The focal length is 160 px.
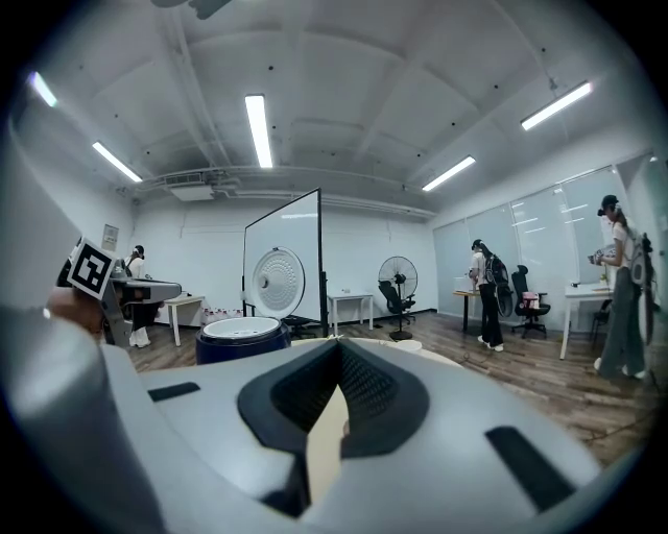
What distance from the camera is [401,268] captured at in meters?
2.634

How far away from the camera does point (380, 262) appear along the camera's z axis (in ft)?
12.349

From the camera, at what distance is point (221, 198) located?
115.93 inches

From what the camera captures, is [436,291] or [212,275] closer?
[212,275]

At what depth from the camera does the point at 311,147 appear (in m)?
2.791

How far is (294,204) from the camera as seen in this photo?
1132 mm

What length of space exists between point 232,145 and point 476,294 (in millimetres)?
4974

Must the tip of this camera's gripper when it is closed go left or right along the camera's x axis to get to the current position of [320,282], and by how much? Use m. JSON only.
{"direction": "left", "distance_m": 0.111}

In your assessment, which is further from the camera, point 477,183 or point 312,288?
point 477,183

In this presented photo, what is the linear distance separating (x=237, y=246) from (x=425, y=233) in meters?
4.817

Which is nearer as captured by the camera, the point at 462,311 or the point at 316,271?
the point at 316,271

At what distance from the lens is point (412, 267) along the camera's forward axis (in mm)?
2551

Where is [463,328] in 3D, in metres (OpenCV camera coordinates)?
(2.319, 1.204, 2.388)

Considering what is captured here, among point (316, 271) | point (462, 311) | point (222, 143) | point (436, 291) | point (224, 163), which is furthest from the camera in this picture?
point (436, 291)

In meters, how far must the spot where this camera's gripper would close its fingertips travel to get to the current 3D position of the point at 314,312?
0.911

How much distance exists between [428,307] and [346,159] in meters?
4.331

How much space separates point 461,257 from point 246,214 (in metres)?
5.044

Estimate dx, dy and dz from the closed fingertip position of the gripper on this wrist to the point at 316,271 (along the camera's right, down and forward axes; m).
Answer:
(-0.139, -0.005, 0.862)

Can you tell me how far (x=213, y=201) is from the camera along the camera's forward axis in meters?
2.891

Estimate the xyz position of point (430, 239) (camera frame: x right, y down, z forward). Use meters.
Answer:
(2.626, -0.719, 4.196)

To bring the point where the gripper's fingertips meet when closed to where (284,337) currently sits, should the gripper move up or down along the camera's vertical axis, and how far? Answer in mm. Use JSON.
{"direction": "down", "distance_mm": 147}

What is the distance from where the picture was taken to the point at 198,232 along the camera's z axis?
2.748 meters

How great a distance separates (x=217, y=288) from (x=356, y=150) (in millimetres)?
4035

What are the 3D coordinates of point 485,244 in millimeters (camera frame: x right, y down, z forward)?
(3052, -408, 2594)

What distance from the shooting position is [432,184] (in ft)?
8.635

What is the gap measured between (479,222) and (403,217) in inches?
76.50

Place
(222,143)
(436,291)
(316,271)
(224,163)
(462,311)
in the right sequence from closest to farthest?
(316,271), (222,143), (224,163), (462,311), (436,291)
